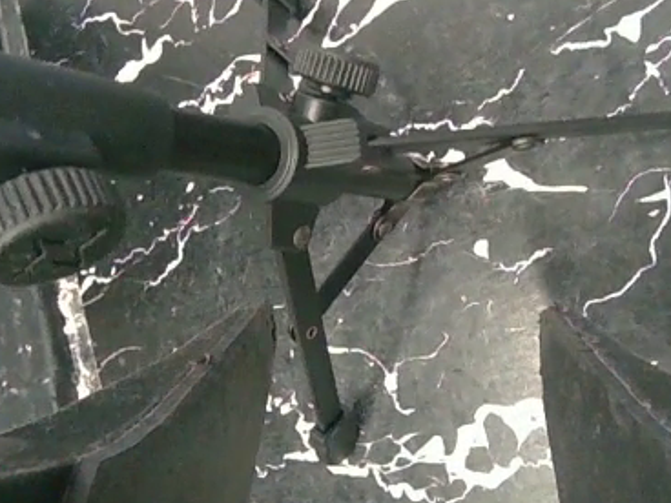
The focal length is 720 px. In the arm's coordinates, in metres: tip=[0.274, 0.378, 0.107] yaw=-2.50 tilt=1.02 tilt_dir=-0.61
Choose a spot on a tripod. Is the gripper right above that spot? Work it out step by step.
Tripod: at (11, 133)
Spot straight below the gripper: (536, 306)
Gap right in the picture ≈ -0.029 m
Gap up in the picture ≈ 0.029 m
Picture right, in the arm's axes = (cos(yaw), sin(yaw)) = (cos(-2.50), sin(-2.50)) = (-0.801, -0.598)
Picture up, in the arm's axes = (-sin(yaw), cos(yaw)) = (0.598, -0.801)
Move = gap right × picture right + gap up × picture up = -0.029 × (-0.801, -0.598) + 0.029 × (0.598, -0.801) = (0.041, -0.006) m
Target = tip + move = (0.274, 0.378) + (0.041, -0.006) = (0.315, 0.372) m
Distance to move = √(0.041² + (-0.006)²) = 0.041 m
Lined up (within 0.02 m)? 0.041 ≥ 0.02, so no
